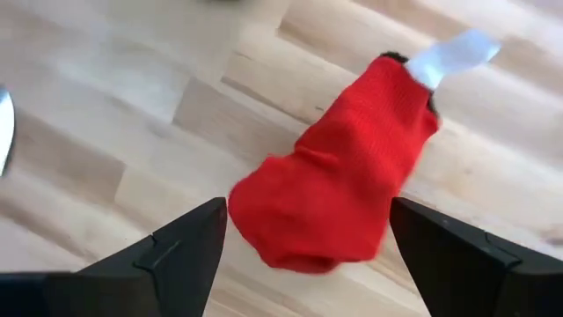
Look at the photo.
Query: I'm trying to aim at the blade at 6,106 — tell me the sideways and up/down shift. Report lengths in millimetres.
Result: That's 229 millimeters to the left and 16 millimeters up.
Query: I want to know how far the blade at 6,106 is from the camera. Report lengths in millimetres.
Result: It's about 219 millimeters away.
